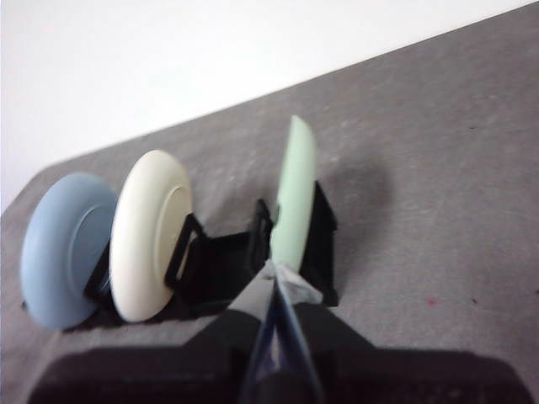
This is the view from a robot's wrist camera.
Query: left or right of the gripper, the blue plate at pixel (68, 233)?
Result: Left
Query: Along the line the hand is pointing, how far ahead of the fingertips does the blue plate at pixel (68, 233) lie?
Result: 26.6 cm
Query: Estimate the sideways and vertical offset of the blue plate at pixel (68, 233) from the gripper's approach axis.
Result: Left 22.9 cm, down 11.4 cm
